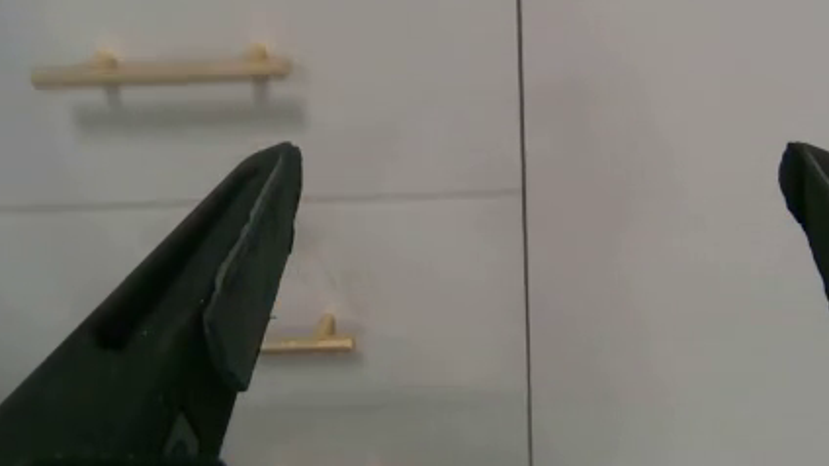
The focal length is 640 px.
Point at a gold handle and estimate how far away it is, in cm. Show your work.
Position in the image: (102, 71)
Edge pixels: (31, 72), (287, 62)
Span in the image = sqrt((287 - 31)^2 + (72 - 62)^2) = 256 px
Actual span ≈ 13.8 cm
Depth = focal length * actual span / span in the image = 640 * 13.8 / 256 = 34.5 cm
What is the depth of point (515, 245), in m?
0.458
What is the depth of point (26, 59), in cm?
35.9
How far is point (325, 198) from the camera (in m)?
0.429
